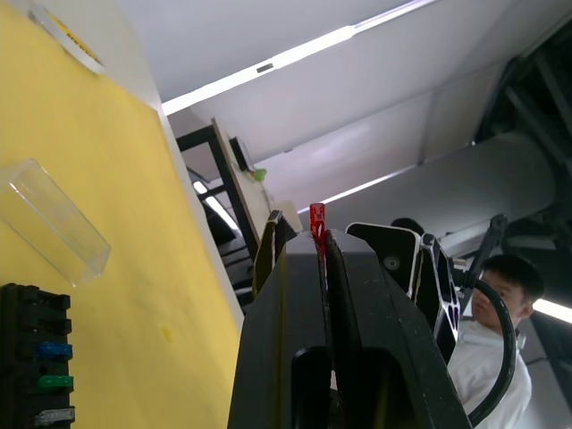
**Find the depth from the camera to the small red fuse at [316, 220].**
The small red fuse at [316, 220] appears at a camera distance of 10.1 cm.

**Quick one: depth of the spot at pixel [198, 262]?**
From the viewpoint of this photo, the spot at pixel [198, 262] is 54.2 cm away.

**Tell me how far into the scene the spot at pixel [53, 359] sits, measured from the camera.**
Measured from the camera, the spot at pixel [53, 359] is 17.6 cm away.

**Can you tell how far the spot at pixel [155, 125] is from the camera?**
From where the picture was taken, the spot at pixel [155, 125] is about 60.3 cm away.

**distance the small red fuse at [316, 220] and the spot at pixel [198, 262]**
The real-world distance between the small red fuse at [316, 220] and the spot at pixel [198, 262] is approximately 46.9 cm.

